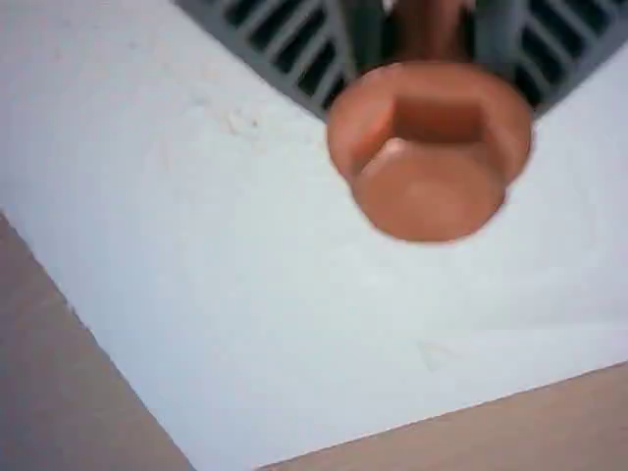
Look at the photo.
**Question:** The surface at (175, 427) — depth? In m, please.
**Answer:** Maybe 0.235 m.

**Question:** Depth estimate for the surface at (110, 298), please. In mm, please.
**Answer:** Approximately 254 mm.

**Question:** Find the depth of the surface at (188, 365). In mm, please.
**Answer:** Depth: 250 mm.

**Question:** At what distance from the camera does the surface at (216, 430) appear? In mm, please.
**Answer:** Close to 239 mm.

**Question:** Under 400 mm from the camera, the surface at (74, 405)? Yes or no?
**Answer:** yes

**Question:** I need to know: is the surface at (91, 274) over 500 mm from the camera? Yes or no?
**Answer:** no

